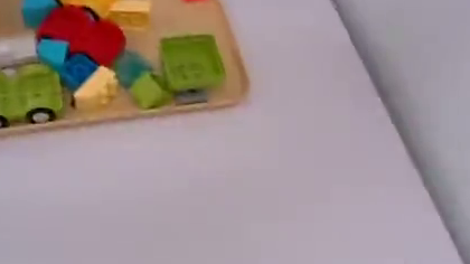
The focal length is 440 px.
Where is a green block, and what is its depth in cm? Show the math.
Pixel: (193, 65)
Edges: (163, 66), (220, 58)
Apparent span = sqrt((220 - 163)**2 + (66 - 58)**2) = 58 px
Physical span ~ 6.6 cm
Distance from the camera = focal length * physical span / apparent span = 440 * 6.6 / 58 = 50.1 cm
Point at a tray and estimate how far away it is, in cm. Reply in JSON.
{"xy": [175, 18], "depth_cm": 56.9}
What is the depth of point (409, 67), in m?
0.531
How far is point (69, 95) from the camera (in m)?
0.487
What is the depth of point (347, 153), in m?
0.500
